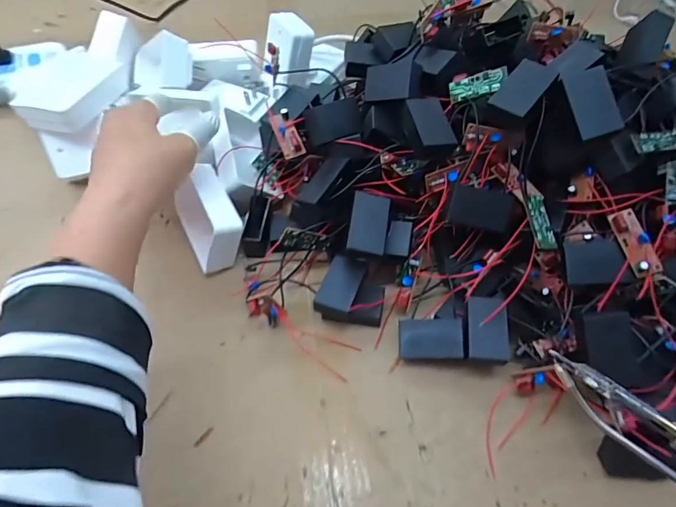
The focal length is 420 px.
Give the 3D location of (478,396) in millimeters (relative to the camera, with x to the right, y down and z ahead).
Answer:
(105, 107, 306)

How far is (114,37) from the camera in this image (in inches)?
18.36

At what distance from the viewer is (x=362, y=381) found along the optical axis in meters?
0.317

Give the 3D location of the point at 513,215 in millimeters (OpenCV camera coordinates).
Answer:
(135, -29, 313)

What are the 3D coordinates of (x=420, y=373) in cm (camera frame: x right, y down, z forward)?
(6.4, 9.2, 32.0)

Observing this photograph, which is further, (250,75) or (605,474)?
(250,75)

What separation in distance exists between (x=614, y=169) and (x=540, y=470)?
22.0 centimetres

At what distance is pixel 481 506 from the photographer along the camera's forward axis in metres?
0.267

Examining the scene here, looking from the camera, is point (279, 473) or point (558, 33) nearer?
point (279, 473)

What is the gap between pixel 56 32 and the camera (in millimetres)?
607

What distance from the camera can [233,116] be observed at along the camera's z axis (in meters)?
0.409

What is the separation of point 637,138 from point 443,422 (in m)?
0.250

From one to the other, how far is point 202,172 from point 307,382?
0.195m

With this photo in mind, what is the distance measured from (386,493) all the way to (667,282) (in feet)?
0.753

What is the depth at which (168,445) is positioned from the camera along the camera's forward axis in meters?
0.292

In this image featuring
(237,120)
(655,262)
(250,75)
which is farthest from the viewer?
(250,75)

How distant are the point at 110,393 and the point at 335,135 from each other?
24.0 cm

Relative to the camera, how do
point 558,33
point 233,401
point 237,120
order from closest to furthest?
point 233,401
point 558,33
point 237,120

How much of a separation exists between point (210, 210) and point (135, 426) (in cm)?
17.0

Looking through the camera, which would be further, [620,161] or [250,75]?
[250,75]

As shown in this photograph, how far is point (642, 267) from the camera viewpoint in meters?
0.255

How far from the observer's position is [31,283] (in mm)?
221

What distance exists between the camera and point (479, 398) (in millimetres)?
305
